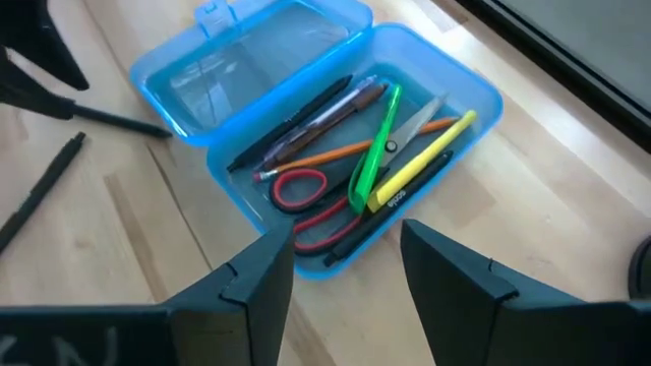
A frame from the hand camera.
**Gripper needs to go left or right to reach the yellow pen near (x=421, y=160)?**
Right, I think.

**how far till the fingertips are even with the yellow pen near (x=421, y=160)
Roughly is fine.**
About 16cm, forward only.

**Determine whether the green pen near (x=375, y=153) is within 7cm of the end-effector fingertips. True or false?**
False.

